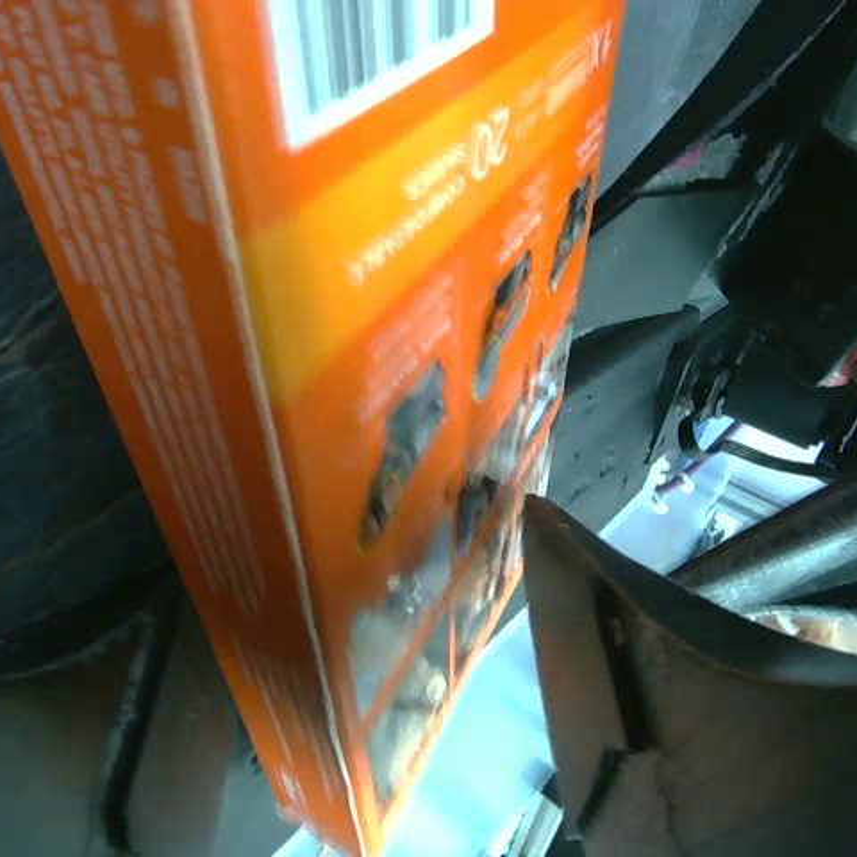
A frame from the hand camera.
How far the fingers are from the box near x=307, y=209? A rough figure will do. 4 in away.
